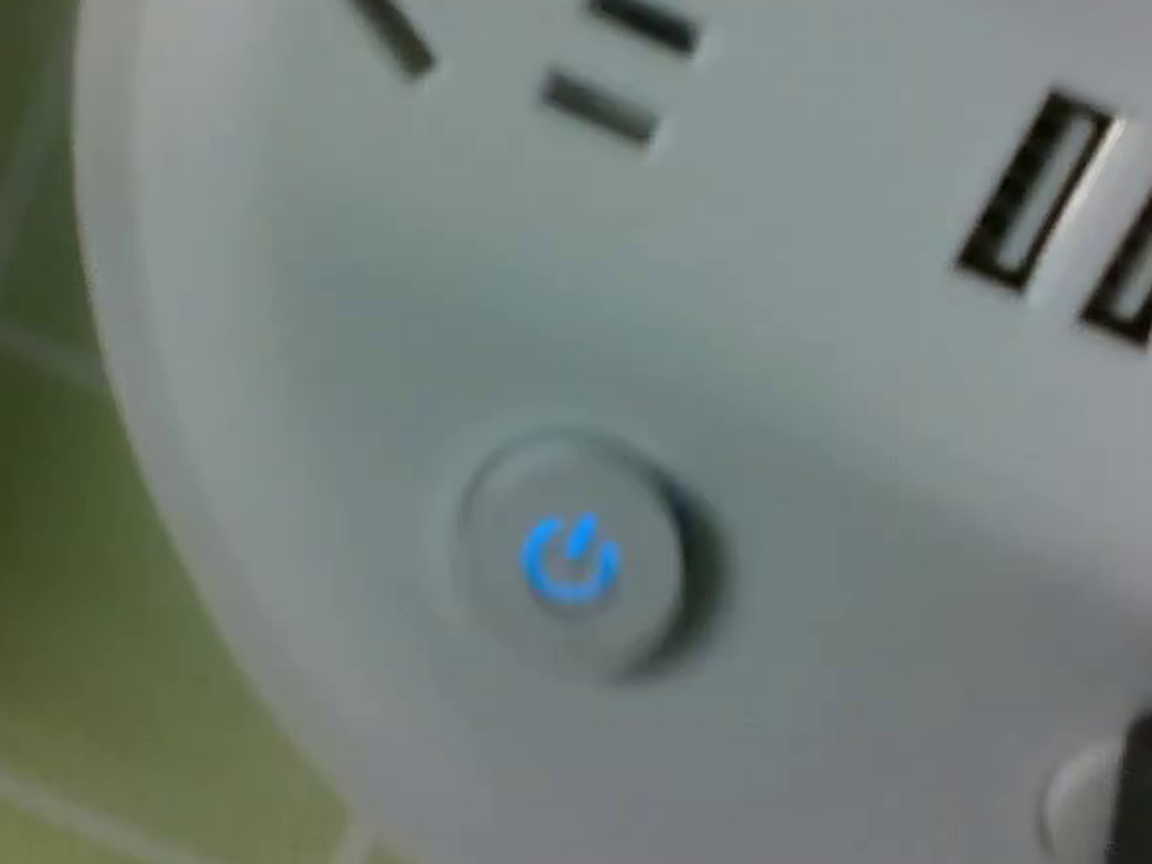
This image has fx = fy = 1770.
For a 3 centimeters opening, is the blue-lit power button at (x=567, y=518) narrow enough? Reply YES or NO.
YES
